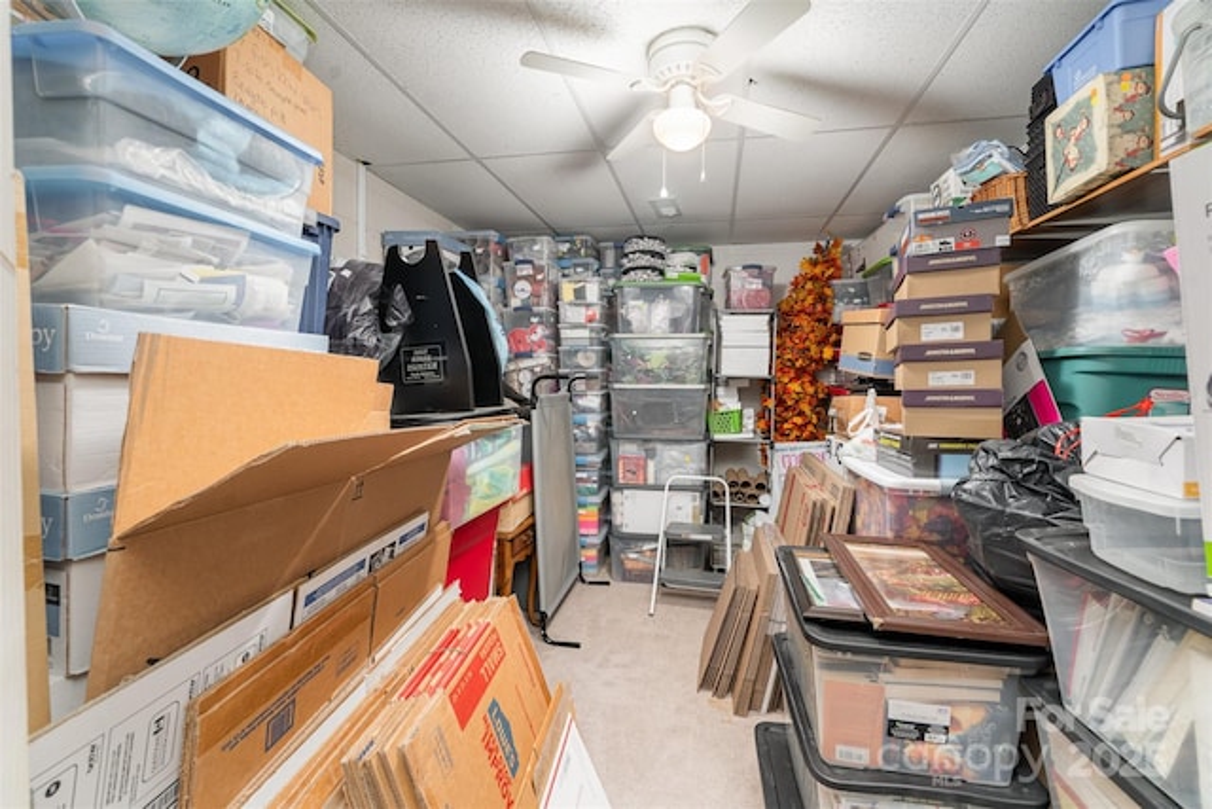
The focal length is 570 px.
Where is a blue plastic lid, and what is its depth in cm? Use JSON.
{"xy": [148, 61], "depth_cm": 89.1}
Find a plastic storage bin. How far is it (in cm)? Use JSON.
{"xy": [152, 124], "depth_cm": 93.8}
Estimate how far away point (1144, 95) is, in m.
1.390
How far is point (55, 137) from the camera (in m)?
0.864
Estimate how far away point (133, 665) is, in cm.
83.2
